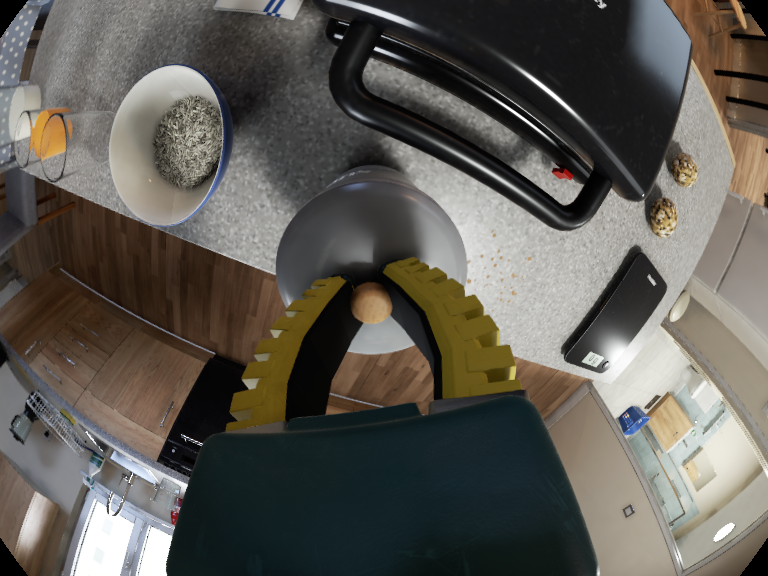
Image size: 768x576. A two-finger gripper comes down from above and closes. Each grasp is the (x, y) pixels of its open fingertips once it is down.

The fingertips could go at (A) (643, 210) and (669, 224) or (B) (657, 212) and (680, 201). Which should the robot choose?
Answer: A

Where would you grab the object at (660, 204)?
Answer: [[653, 239], [659, 191]]

